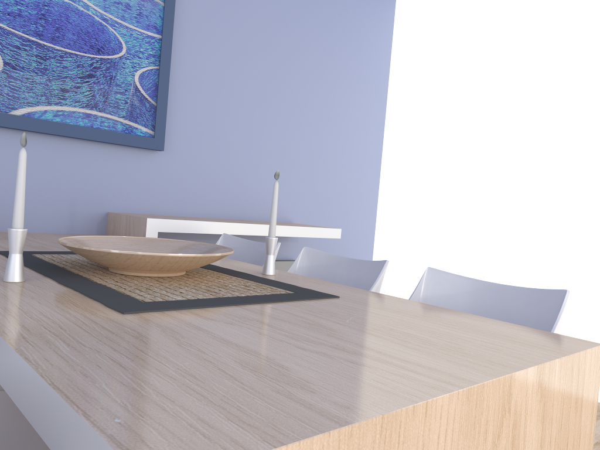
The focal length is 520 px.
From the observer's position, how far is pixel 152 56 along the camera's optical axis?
2748 mm

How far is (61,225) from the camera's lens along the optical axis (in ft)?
8.45

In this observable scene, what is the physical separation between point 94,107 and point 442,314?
2051 millimetres

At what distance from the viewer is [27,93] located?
93.1 inches

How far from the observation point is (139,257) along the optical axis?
51.2 inches

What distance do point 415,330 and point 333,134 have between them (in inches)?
113

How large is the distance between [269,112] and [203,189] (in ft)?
2.32

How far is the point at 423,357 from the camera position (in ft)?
2.80

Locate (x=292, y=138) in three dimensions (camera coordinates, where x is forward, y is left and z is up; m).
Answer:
(3.53, 0.05, 0.59)

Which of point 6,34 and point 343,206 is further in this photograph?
point 343,206

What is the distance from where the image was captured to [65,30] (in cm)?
245

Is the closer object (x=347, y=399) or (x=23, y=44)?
(x=347, y=399)

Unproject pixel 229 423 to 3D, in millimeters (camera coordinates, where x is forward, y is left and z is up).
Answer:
(531, 72, -203)

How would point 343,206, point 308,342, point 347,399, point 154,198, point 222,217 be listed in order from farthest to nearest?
1. point 343,206
2. point 222,217
3. point 154,198
4. point 308,342
5. point 347,399

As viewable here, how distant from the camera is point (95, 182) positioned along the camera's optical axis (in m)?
2.67

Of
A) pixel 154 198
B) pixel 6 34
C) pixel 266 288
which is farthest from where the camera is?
pixel 154 198

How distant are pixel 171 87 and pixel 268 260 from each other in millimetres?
1615

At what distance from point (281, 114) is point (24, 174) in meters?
2.39

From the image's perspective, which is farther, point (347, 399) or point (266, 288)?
point (266, 288)

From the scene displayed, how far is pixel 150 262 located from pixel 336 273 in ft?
2.87

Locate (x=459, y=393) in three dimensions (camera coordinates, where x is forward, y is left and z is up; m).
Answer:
(0.70, -0.21, -0.23)

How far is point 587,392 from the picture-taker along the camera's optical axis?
1.03 metres

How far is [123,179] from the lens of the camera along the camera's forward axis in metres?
2.77
